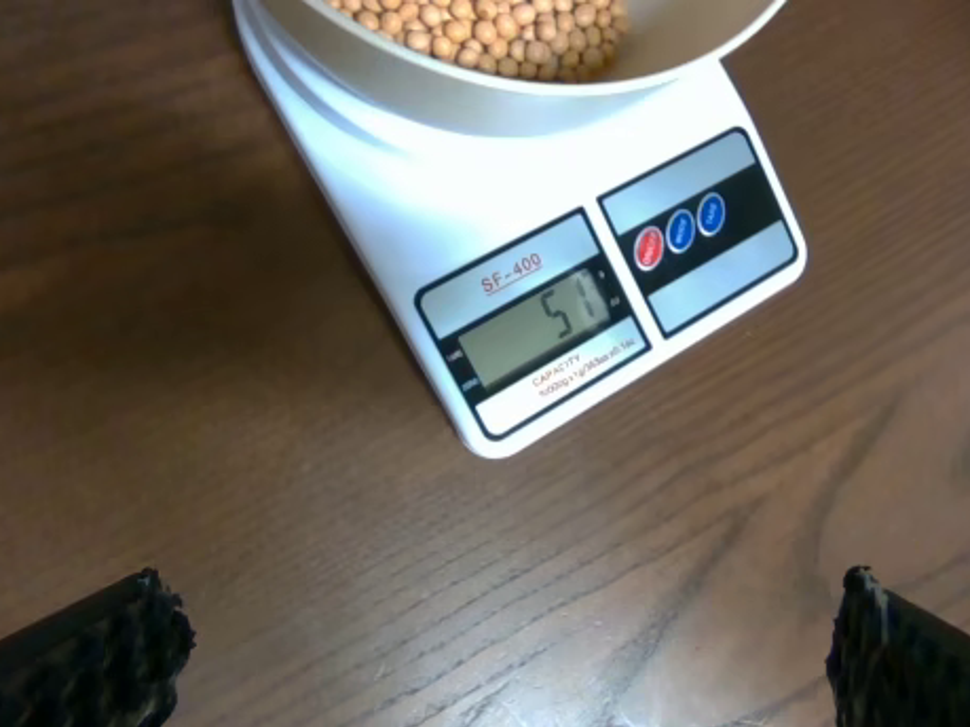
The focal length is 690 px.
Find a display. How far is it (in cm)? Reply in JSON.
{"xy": [558, 315], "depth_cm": 23.1}
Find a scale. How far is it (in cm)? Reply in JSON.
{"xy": [567, 250], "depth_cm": 23.2}
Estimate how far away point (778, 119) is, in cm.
28.3
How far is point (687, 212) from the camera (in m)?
0.246
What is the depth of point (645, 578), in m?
0.246
